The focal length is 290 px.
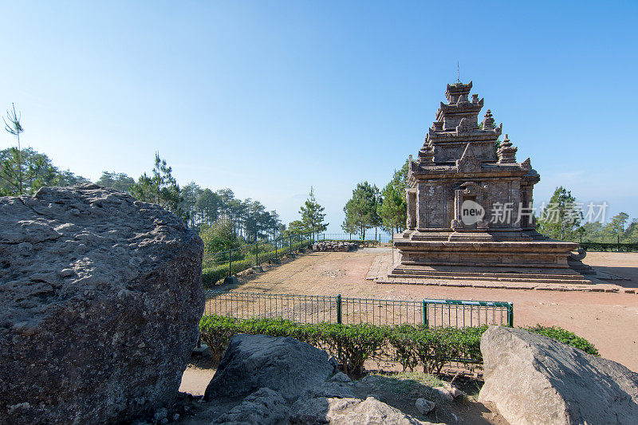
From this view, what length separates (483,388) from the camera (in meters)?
4.34

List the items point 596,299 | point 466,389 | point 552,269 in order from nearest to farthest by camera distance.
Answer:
point 466,389 → point 596,299 → point 552,269

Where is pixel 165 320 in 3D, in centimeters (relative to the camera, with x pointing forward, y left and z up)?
(326, 170, -119)

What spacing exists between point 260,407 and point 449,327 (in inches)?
168

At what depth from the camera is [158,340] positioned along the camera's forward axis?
126 inches

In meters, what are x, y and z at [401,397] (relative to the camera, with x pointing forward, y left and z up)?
(3.92, -1.10, -2.46)

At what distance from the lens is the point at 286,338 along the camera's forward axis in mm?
4645

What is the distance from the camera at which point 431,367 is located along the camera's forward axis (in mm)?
5156

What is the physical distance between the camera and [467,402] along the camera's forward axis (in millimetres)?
4172

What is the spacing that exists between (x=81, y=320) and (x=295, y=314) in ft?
21.7

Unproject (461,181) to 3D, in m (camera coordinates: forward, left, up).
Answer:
(14.32, -6.92, 1.51)

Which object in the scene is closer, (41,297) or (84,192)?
(41,297)

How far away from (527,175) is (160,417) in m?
17.7

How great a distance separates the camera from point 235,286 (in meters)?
13.2

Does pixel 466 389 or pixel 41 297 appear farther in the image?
pixel 466 389

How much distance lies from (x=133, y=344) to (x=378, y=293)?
9473mm

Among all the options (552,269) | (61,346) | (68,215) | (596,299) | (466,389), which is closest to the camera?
(61,346)

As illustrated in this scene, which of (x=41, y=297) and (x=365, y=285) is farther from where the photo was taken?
(x=365, y=285)

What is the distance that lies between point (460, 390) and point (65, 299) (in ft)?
17.0

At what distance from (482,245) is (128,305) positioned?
13654 mm

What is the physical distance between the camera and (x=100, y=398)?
2.74 metres

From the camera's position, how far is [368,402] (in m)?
2.79

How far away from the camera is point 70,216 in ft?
11.3
